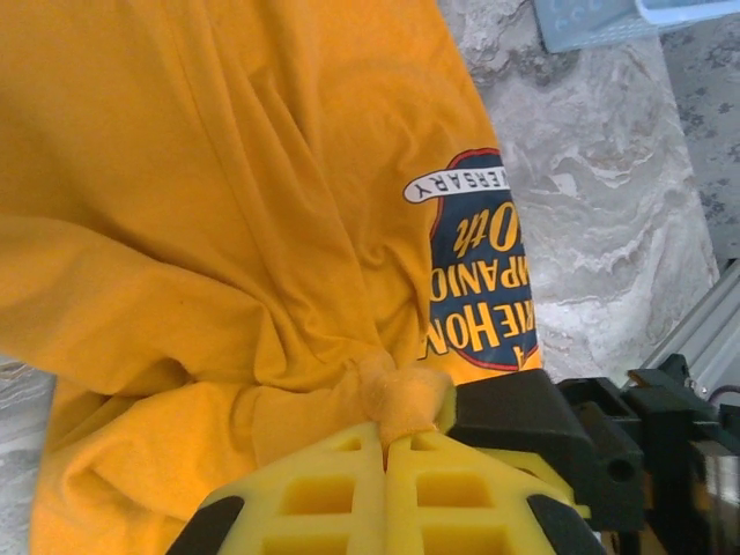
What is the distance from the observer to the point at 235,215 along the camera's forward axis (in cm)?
22.0

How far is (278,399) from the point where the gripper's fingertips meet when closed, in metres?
0.13

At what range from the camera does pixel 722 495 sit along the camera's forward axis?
10.8cm

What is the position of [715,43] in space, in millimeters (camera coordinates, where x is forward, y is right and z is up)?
(508, 384, 265)

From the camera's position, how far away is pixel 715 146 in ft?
1.81

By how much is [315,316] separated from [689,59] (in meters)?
0.57

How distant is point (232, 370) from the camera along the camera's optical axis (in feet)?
0.70

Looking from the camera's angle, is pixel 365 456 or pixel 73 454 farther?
pixel 73 454

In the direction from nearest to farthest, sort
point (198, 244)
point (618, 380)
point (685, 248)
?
point (198, 244) < point (618, 380) < point (685, 248)

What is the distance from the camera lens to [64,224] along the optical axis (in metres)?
0.18

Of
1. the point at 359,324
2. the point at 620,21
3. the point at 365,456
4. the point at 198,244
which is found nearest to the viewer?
the point at 365,456

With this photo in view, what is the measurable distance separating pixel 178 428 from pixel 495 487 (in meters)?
0.17

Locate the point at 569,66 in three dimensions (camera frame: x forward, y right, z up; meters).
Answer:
(0.400, 0.172, 0.188)

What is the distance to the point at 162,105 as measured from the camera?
20.7cm

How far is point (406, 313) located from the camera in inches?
10.44

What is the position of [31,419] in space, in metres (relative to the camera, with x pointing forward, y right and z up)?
(0.195, -0.150, -0.061)

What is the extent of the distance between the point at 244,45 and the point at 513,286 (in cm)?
22.8

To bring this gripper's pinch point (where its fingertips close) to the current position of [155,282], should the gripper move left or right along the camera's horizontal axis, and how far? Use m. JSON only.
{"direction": "left", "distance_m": 0.092}

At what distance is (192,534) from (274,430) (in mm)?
157

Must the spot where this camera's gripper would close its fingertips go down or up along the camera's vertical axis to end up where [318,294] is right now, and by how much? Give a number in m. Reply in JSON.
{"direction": "up", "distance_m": 0.027}

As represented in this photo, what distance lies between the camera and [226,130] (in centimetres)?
21.0

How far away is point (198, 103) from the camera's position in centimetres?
20.9

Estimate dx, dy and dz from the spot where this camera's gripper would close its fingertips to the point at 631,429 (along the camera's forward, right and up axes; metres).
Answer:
(0.038, 0.073, -0.009)

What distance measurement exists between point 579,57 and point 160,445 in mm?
445

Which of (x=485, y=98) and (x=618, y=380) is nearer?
(x=485, y=98)

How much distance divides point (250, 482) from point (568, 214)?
38.4 centimetres

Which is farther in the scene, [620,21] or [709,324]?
[709,324]
